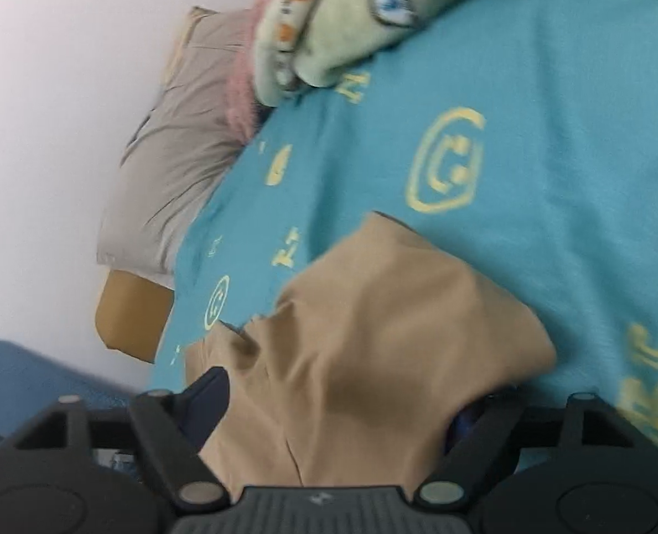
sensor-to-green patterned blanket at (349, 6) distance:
33.3 cm
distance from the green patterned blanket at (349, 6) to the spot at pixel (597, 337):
35.7 cm
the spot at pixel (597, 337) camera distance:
10.2 cm
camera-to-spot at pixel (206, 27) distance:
83.9 cm
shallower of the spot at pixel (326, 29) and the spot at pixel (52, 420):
the spot at pixel (52, 420)
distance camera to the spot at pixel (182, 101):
82.0 cm
